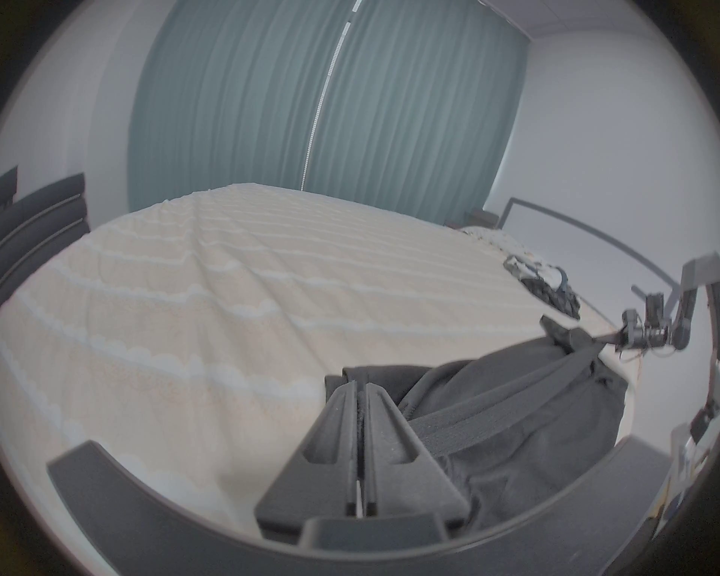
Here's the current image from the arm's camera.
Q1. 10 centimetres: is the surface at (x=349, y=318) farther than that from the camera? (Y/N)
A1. Y

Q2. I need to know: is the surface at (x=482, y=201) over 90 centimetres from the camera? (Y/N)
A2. Y

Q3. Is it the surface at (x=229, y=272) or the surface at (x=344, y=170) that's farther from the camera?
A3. the surface at (x=344, y=170)

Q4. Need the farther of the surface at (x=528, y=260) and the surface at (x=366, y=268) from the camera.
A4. the surface at (x=528, y=260)

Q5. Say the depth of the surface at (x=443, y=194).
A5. approx. 160.9 centimetres

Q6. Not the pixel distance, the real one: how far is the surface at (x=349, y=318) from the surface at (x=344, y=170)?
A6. approx. 149.8 centimetres

